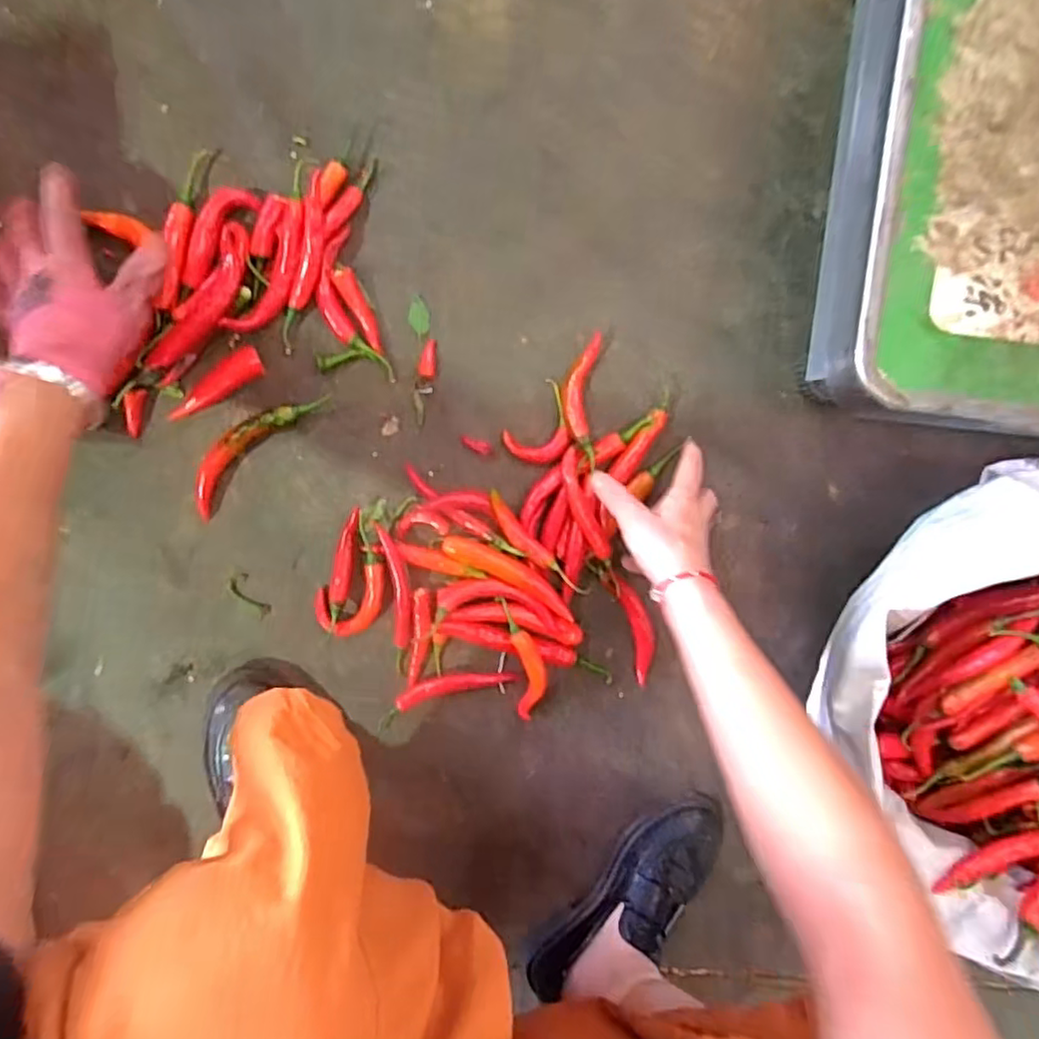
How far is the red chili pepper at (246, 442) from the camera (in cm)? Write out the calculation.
Edge pixels: (325, 399), (203, 521)
True span ≈ 14.3 cm
Span in the image = √((325 - 203)² + (521 - 399)²) = 173 px
Focal length ≈ 650 px
Depth = focal length × true span / span in the image = 650 × 14.3 / 173 = 53.7 cm
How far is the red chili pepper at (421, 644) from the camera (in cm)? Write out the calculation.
Edge pixels: (425, 587), (415, 684)
True span ≈ 8.7 cm
Span in the image = √((425 - 415)² + (684 - 587)²) = 98 px
Depth = focal length × true span / span in the image = 650 × 8.7 / 98 = 57.7 cm
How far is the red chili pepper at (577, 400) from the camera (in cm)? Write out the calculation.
Edge pixels: (599, 332), (590, 468)
True span ≈ 11.8 cm
Span in the image = √((599 - 590)² + (468 - 332)²) = 136 px
Depth = focal length × true span / span in the image = 650 × 11.8 / 136 = 56.4 cm
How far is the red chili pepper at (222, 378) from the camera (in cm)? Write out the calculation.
Edge pixels: (169, 416), (260, 358)
True span ≈ 8.8 cm
Span in the image = √((260 - 169)² + (416 - 358)²) = 108 px
Depth = focal length × true span / span in the image = 650 × 8.8 / 108 = 53.0 cm
